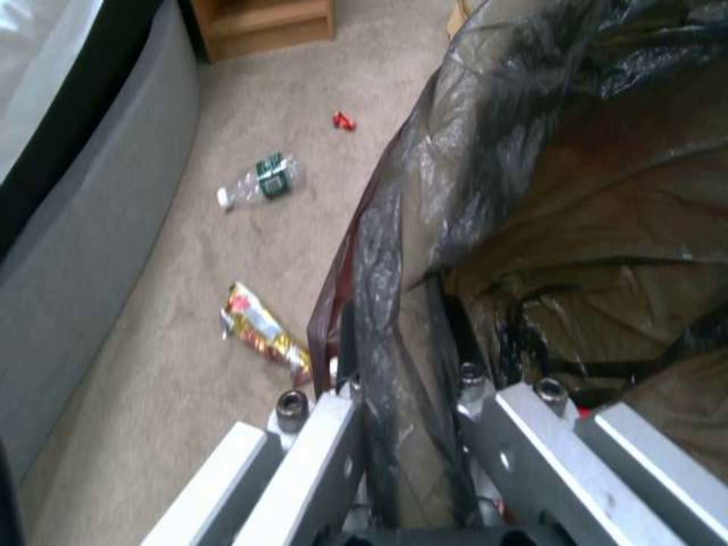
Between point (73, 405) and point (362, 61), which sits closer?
point (73, 405)

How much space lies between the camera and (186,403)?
637 mm

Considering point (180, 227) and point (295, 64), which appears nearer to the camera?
point (180, 227)

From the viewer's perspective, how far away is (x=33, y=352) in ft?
1.80

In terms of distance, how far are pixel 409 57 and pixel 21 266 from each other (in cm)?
94.9

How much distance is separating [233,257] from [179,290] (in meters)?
0.12

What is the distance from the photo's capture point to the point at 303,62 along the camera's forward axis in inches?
45.21

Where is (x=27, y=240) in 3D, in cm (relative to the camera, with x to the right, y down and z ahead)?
(-47.9, -4.1, 53.3)

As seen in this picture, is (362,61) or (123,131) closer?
(123,131)

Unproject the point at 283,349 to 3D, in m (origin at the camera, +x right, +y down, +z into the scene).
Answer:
(-0.131, 0.086, 0.614)

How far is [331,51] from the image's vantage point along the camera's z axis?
3.801 feet

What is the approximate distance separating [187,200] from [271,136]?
0.791ft

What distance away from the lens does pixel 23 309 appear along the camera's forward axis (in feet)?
1.74

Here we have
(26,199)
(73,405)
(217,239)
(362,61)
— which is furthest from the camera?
(362,61)

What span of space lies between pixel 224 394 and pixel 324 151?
482 mm

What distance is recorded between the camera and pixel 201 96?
113.6 cm

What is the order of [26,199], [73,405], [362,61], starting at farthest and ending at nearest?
[362,61], [73,405], [26,199]

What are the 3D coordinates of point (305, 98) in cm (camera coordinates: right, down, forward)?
(-16.1, -37.3, 103.9)

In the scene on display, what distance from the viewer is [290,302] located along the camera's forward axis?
2.328 feet

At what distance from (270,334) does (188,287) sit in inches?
10.03

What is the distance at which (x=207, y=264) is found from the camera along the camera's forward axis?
797 millimetres

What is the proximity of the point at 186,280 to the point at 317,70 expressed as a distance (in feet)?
2.02

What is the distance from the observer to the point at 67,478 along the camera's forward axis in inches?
23.15
